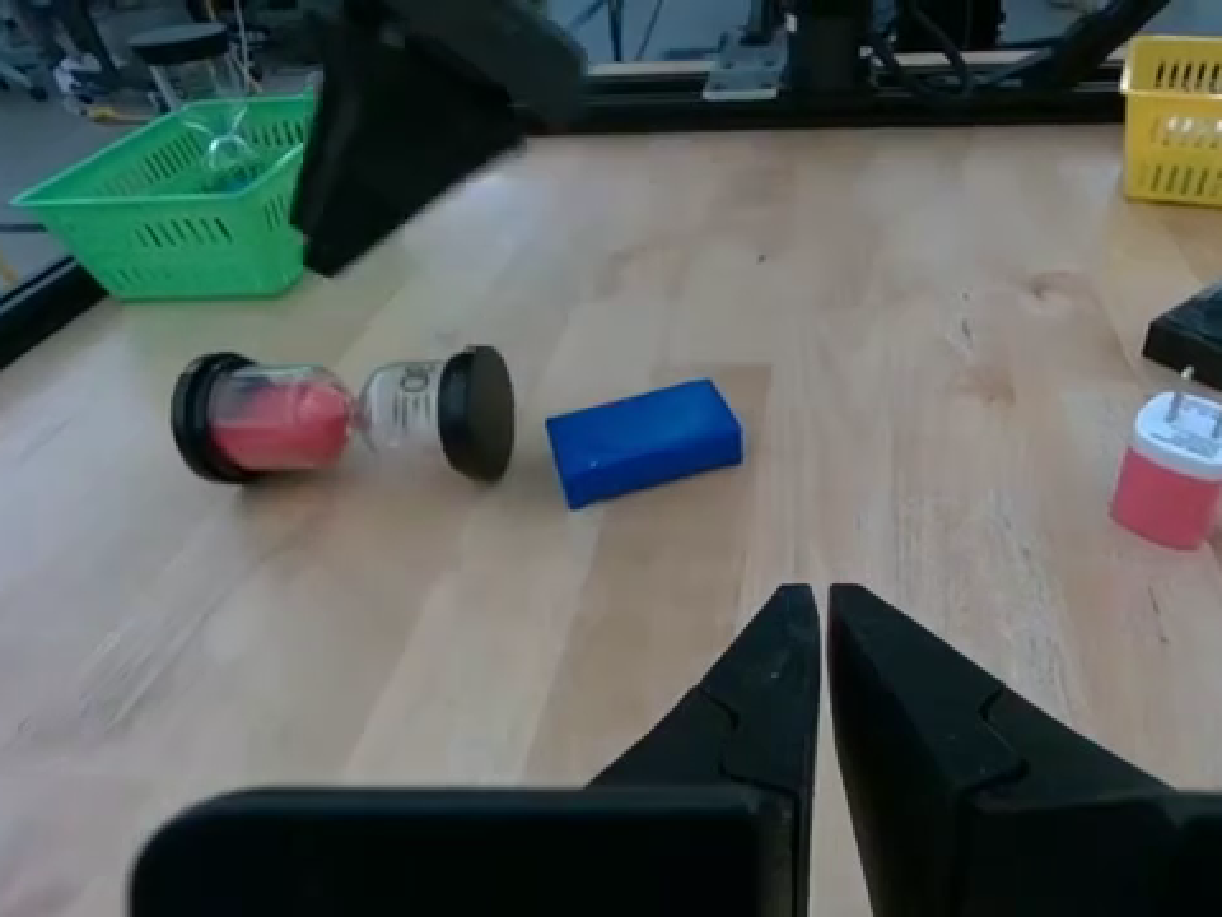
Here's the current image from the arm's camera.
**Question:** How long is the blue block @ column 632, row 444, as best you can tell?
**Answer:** approx. 6.2 centimeters

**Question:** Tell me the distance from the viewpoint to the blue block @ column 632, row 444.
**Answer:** approx. 27.3 centimeters

